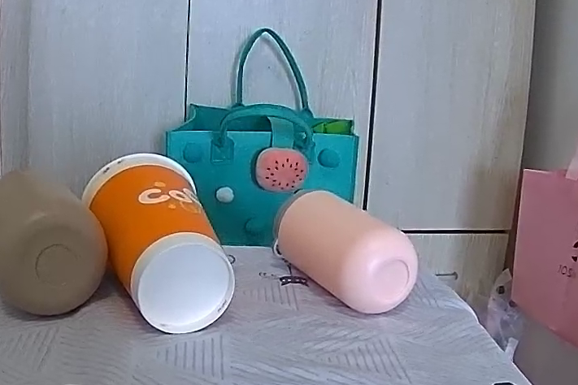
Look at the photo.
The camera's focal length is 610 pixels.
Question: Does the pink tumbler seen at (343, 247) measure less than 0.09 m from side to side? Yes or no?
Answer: yes

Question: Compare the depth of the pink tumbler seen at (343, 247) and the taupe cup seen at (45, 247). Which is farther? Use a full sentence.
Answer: In terms of distance to the camera, between the pink tumbler seen at (343, 247) and the taupe cup seen at (45, 247) the larger belongs to the pink tumbler.

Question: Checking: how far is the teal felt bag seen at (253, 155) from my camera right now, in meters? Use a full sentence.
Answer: The teal felt bag seen at (253, 155) has a depth from the camera of 0.913 m.

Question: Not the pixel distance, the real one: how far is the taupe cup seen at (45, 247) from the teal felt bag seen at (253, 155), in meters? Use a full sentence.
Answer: The real-world distance between the taupe cup seen at (45, 247) and the teal felt bag seen at (253, 155) is approximately 0.604 m.

